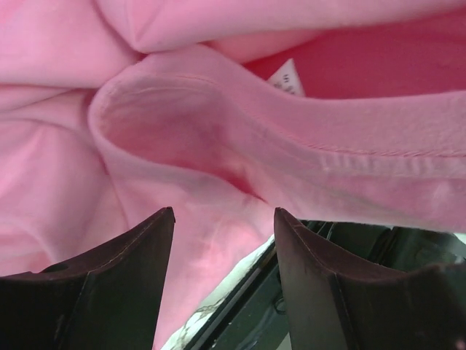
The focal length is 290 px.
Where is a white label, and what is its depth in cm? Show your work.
Location: (289, 78)
Edge pixels: (278, 69), (304, 94)
Span in pixels = √((304 - 278)² + (94 - 69)²) = 36 px
Physical span ≈ 1.6 cm
Distance from the camera = focal length · physical span / span in pixels = 290 · 1.6 / 36 = 12.9 cm
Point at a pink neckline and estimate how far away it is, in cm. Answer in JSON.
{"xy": [182, 131], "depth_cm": 16.2}
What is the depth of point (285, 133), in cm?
11.8
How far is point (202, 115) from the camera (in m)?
0.15
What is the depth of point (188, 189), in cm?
18.0
